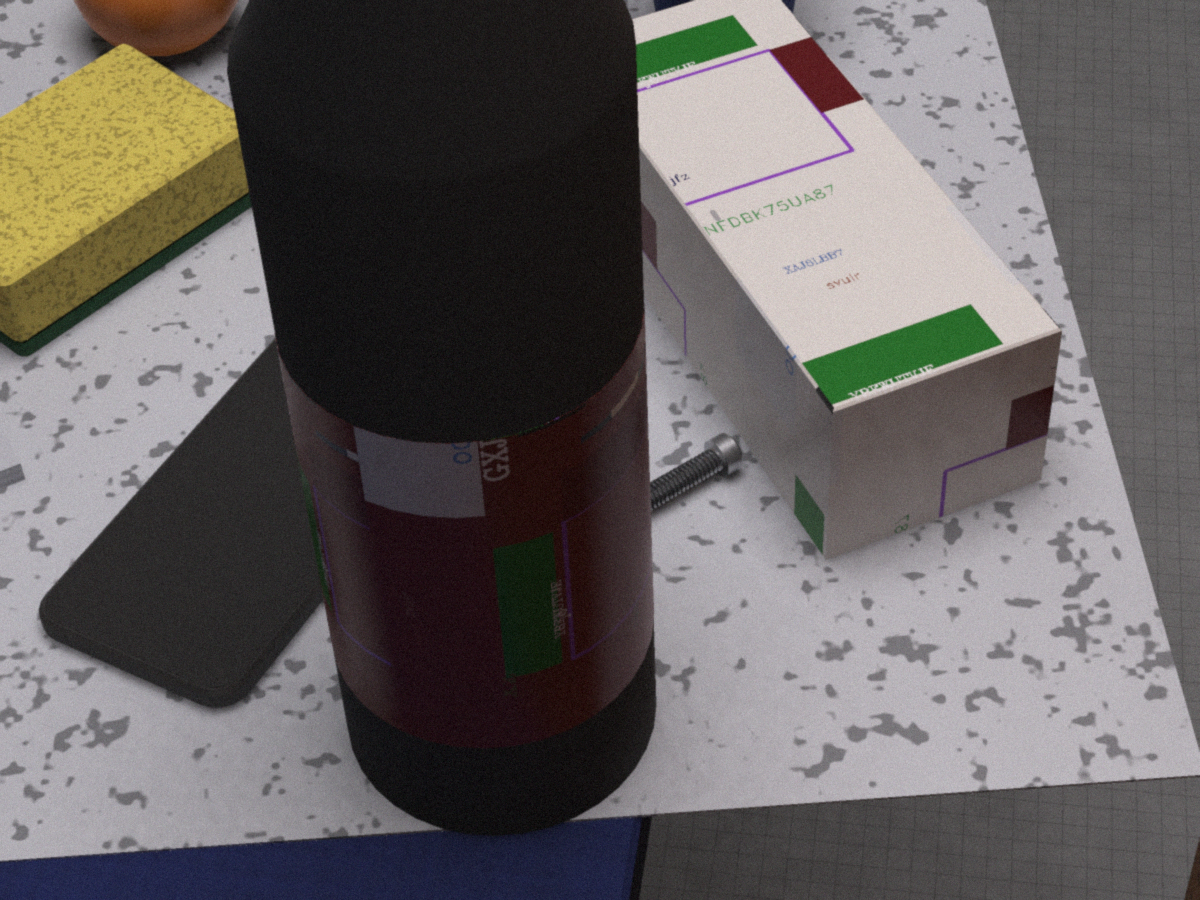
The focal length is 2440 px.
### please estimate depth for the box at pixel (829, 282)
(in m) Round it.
0.71

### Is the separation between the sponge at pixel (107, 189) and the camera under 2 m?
Yes

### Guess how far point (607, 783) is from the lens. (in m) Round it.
0.67

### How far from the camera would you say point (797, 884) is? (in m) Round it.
1.58

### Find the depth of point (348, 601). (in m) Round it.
0.61

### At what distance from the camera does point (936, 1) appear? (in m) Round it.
0.91

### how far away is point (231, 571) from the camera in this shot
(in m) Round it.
0.72

